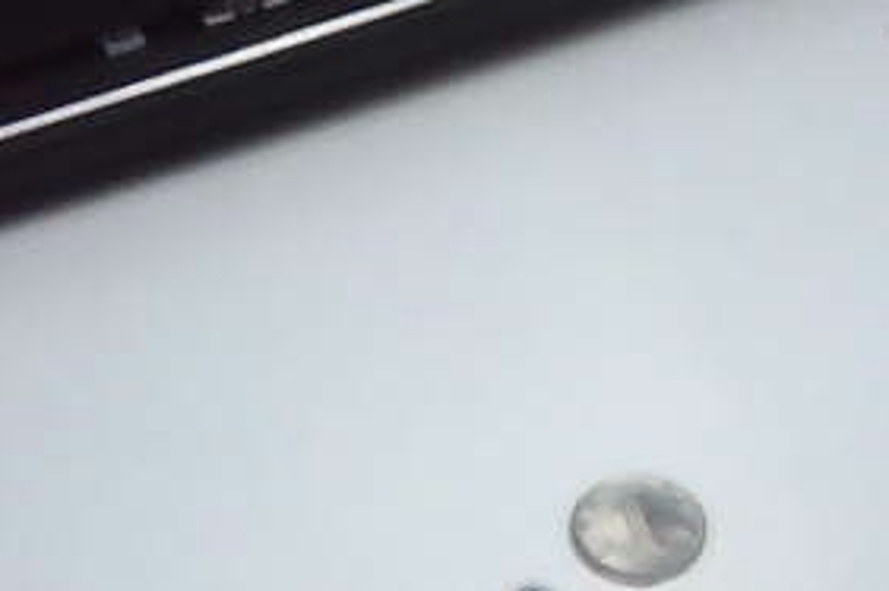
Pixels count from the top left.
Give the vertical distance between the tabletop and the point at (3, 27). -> 3.1 cm.
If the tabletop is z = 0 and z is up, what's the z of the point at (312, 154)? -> 0.0 cm.
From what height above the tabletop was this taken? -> 15.8 cm.
